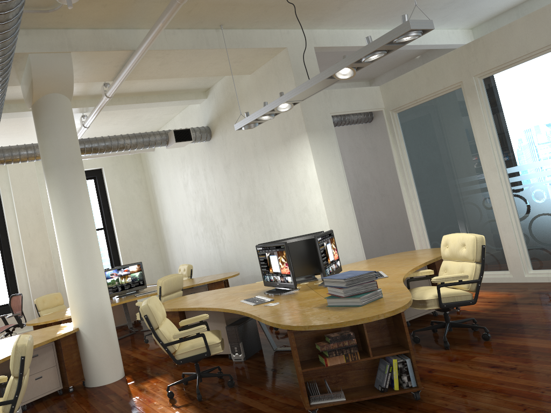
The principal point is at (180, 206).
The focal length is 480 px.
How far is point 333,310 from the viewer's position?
3.81 m

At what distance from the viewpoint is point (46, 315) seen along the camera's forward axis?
838cm

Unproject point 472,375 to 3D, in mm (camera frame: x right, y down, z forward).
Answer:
(2339, 1351, 3822)

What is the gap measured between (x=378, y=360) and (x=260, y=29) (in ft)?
17.2

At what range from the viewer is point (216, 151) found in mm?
9884

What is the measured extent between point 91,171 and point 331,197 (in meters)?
7.62

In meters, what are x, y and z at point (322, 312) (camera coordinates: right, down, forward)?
(1.13, 0.85, 3.81)

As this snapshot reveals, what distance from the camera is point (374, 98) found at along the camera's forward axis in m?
8.06

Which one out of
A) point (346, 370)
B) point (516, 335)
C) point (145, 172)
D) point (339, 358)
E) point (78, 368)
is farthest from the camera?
point (145, 172)

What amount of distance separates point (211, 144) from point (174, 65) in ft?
9.83

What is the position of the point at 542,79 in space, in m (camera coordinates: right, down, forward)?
(4.59, -1.60, 6.04)

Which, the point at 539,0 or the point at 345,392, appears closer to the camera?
the point at 345,392

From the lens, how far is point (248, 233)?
9265 millimetres

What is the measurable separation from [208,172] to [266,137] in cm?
225

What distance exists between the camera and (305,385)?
386 centimetres

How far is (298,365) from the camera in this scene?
11.9ft

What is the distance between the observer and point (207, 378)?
5209 millimetres

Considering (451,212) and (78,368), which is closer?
(78,368)

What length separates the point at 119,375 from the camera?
19.5 ft

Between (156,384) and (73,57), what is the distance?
13.7 feet

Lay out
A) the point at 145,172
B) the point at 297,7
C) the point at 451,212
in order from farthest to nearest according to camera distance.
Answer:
the point at 145,172 > the point at 451,212 > the point at 297,7

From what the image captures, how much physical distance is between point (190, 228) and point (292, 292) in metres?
6.49

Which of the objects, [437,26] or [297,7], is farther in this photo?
[437,26]
